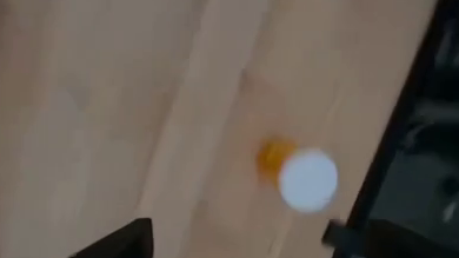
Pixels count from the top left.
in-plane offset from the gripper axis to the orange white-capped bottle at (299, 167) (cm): right by 3.9, down by 3.5
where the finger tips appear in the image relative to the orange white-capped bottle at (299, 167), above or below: below
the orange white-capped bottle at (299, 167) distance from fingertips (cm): 16.8
